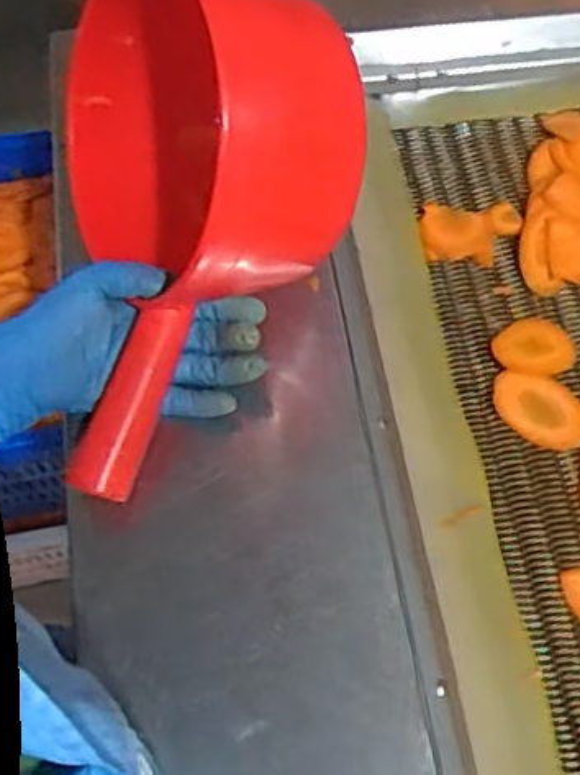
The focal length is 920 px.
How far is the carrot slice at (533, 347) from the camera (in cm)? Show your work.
Opposite edges: (490, 342), (576, 355)
True size: about 6.2 cm
Size in the image = sqrt((576 - 490)^2 + (355 - 342)^2) = 87 px
Distance from the camera = focal length * true size / size in the image = 920 * 6.2 / 87 = 65.6 cm
